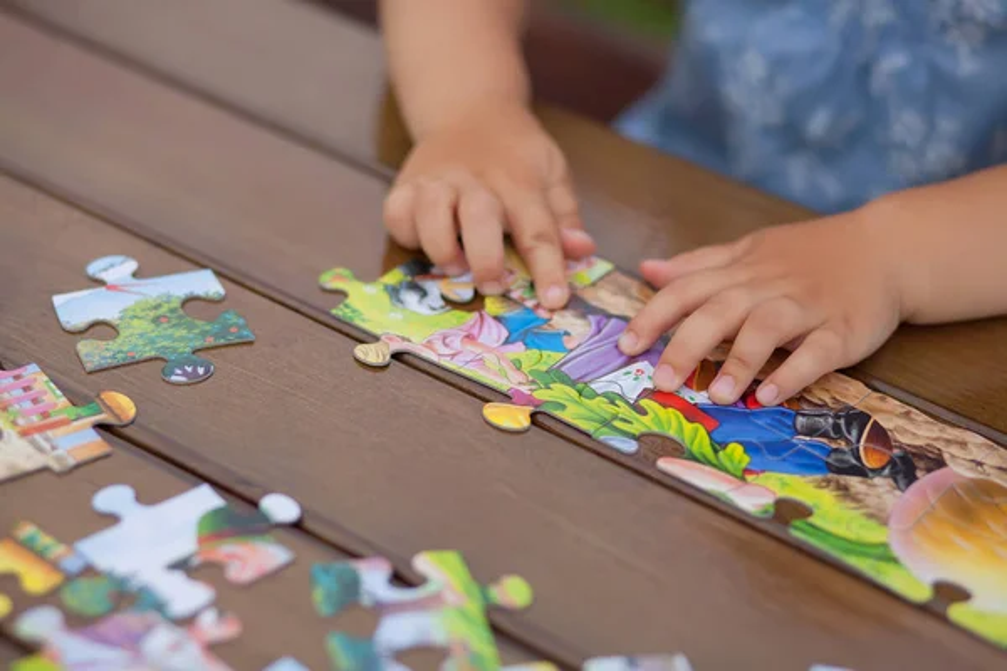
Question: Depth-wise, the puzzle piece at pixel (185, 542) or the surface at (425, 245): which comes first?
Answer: The puzzle piece at pixel (185, 542).

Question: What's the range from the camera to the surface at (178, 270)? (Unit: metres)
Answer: 0.594 metres.

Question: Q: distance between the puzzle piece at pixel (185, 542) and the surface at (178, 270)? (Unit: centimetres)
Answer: 12.4 centimetres.

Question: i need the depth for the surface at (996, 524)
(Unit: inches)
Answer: 21.0 inches.

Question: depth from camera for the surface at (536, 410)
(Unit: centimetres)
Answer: 55.1 centimetres.

